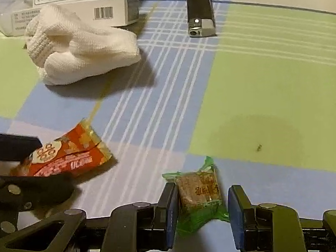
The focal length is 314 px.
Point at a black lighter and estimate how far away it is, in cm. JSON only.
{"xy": [200, 10], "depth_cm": 27.8}
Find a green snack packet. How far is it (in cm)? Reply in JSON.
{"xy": [200, 194], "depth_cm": 14.6}
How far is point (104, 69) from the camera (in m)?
0.22
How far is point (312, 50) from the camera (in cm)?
24.9
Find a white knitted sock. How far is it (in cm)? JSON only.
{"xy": [79, 54], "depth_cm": 20.4}
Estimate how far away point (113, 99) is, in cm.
22.9
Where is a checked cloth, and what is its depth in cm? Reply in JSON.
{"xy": [288, 88], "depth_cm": 22.5}
